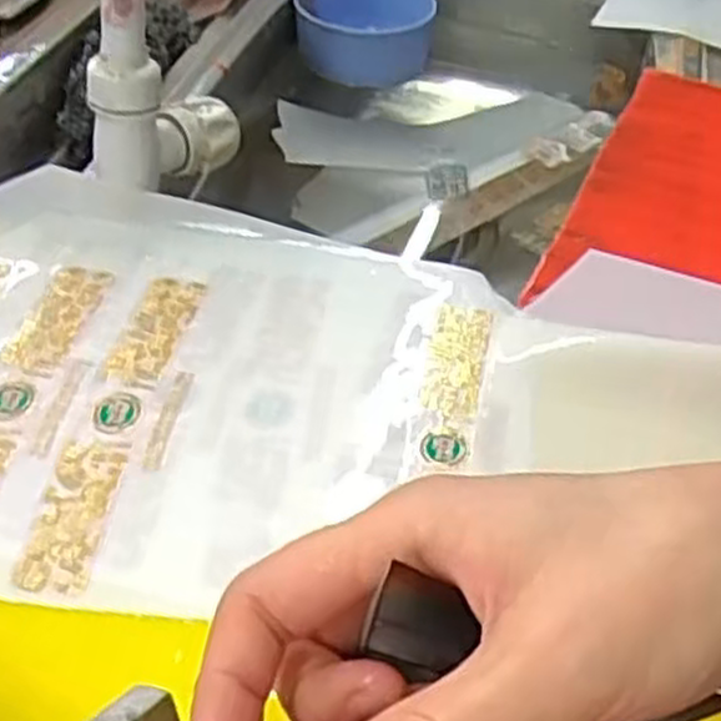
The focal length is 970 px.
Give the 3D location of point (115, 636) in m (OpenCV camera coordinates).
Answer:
(-0.089, 0.100, 0.363)

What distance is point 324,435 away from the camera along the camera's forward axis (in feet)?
1.38

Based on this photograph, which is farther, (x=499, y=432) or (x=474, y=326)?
(x=474, y=326)

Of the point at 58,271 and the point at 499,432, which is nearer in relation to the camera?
the point at 499,432

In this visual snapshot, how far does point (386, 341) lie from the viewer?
1.504ft

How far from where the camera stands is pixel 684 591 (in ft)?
0.62

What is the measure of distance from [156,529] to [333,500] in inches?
2.77

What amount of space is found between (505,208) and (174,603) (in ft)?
1.33

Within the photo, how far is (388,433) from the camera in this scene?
16.57 inches

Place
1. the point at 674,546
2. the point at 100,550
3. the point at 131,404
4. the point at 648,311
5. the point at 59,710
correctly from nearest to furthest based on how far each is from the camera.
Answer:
1. the point at 674,546
2. the point at 59,710
3. the point at 100,550
4. the point at 131,404
5. the point at 648,311

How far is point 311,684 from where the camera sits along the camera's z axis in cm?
23.0

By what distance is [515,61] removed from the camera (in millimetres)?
831

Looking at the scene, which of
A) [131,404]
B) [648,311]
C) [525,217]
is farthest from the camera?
[525,217]

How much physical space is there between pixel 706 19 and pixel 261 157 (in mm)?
364

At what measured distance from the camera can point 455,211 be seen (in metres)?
0.67

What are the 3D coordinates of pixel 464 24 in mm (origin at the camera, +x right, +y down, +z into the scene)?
(90, -291, 824)

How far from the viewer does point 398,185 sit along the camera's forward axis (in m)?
0.69

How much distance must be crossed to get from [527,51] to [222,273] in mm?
452

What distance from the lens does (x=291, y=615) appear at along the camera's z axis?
0.733 feet

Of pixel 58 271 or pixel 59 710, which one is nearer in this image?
pixel 59 710

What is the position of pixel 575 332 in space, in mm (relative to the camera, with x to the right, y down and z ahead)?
(102, -13, 453)

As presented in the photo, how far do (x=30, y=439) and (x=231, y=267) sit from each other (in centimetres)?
13.0

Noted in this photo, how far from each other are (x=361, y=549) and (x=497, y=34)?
68.6 cm
